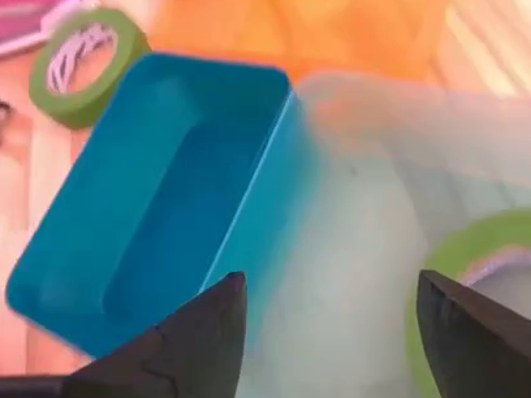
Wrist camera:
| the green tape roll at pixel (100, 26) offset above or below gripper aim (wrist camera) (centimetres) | up by 8.5 |
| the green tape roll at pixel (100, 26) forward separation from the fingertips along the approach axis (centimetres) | 33.7 |
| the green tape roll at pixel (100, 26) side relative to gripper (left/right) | left |
